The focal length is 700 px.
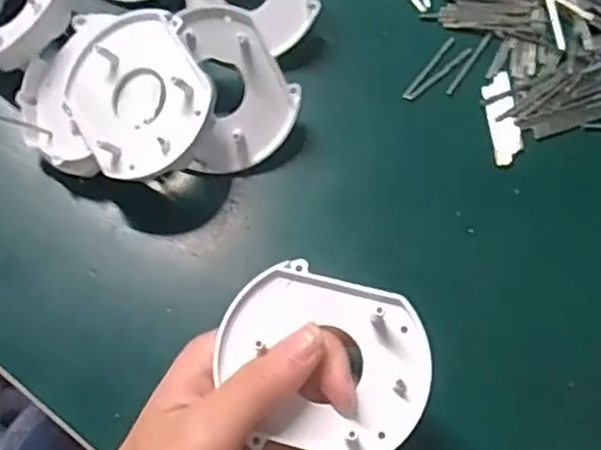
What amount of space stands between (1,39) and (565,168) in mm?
264

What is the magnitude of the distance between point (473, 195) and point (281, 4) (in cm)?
12.6

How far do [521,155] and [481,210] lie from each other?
0.03 metres

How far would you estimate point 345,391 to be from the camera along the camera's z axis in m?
0.22

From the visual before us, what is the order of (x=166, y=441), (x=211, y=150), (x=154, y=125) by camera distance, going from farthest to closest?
1. (x=211, y=150)
2. (x=154, y=125)
3. (x=166, y=441)

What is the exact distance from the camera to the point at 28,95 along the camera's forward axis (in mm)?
315

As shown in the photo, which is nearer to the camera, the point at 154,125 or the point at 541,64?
the point at 154,125

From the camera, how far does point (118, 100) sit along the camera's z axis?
0.29 m

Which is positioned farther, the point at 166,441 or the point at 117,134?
the point at 117,134

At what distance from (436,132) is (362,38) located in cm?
6.2

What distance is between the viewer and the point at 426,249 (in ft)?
1.01

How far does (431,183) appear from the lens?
0.32m

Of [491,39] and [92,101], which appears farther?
[491,39]

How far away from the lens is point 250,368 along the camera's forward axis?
21.9 centimetres

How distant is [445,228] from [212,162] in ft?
0.36

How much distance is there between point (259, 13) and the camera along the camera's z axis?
0.33 meters

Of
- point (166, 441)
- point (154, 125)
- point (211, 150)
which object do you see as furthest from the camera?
point (211, 150)

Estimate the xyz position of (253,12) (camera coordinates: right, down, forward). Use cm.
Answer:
(-2.2, -9.9, 32.8)

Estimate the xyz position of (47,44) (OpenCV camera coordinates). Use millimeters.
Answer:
(-115, -82, 313)

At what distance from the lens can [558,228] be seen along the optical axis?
314 millimetres

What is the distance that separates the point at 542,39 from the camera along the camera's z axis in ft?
1.14

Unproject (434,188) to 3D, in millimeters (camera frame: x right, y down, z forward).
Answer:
(60, -16, 318)

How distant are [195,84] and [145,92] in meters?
0.03
